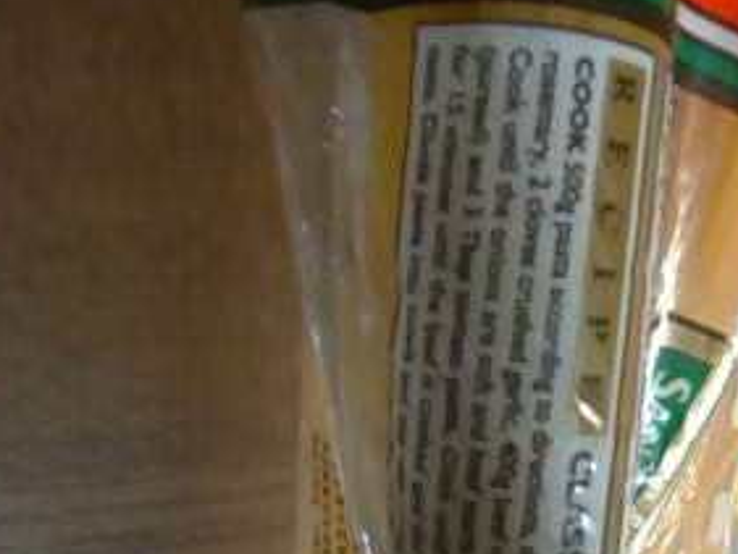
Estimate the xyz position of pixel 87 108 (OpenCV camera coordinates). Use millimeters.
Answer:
(-56, -34, 189)

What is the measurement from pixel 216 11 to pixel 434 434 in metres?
0.143

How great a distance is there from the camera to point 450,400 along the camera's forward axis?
63 mm

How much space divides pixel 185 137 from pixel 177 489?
3.12 inches

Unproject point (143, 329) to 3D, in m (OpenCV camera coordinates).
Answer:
(-0.048, 0.012, 0.197)

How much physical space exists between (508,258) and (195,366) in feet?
0.480

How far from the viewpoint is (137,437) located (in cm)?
20.1

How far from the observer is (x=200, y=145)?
19.0 cm

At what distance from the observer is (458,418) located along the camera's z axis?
62 mm

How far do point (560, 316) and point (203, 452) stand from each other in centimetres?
15.5

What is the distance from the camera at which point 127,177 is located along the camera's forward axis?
0.191 metres

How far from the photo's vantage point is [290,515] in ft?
0.672

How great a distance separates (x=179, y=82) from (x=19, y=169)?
37mm

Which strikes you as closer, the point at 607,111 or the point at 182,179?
the point at 607,111

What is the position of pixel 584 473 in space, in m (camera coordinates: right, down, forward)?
(0.016, 0.015, 0.060)

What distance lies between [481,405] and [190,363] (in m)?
0.145

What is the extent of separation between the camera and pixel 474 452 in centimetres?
6.2

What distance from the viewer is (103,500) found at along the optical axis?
203mm

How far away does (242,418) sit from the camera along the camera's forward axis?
20.0cm
